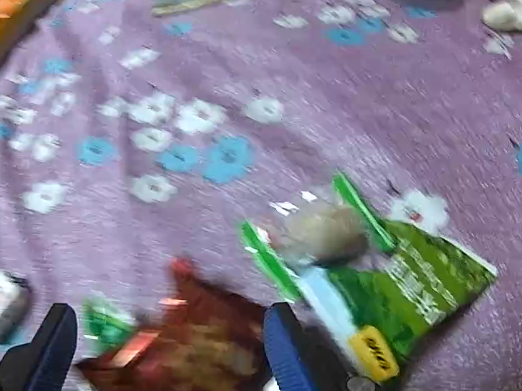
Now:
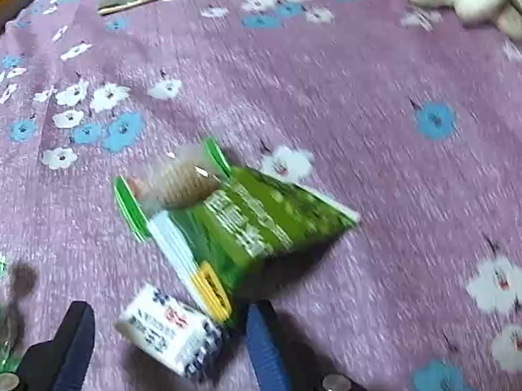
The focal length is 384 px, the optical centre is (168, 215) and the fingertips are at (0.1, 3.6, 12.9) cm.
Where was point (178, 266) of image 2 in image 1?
[333, 328]
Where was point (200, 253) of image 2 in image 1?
[366, 318]
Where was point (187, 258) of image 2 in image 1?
[344, 319]
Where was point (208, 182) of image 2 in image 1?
[359, 234]
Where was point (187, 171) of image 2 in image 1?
[342, 223]
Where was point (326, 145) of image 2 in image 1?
[453, 189]
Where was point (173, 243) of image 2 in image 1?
[328, 304]
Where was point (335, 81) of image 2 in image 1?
[441, 114]
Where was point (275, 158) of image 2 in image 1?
[407, 202]
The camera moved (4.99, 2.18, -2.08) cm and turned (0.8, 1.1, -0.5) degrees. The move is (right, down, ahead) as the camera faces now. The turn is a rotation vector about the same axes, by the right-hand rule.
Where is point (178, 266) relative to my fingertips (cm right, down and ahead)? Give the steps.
Same point in image 1: (333, 328)
Lens distortion: too large to triangulate
Depth ≈ 13.7 cm
Right of the camera = (x - centre x) · depth / focal length = (178 - 168) · 13.7 / 384 = 0.4 cm
Down from the camera = (y - centre y) · depth / focal length = (266 - 215) · 13.7 / 384 = 1.8 cm
Offset = (right, down, depth) - fingertips = (0.4, 1.8, 13.7) - (0.1, 3.6, 12.9) = (0.3, -1.8, 0.8) cm
Would closing now pinch that exact spot? maybe
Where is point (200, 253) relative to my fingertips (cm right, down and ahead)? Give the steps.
Same point in image 1: (366, 318)
Lens distortion: too large to triangulate
Depth ≈ 12.8 cm
Right of the camera = (x - centre x) · depth / focal length = (200 - 168) · 12.8 / 384 = 1.1 cm
Down from the camera = (y - centre y) · depth / focal length = (253 - 215) · 12.8 / 384 = 1.3 cm
Offset = (right, down, depth) - fingertips = (1.1, 1.3, 12.8) - (0.1, 3.6, 12.9) = (1.0, -2.3, -0.1) cm
Would closing now pinch that exact spot? no
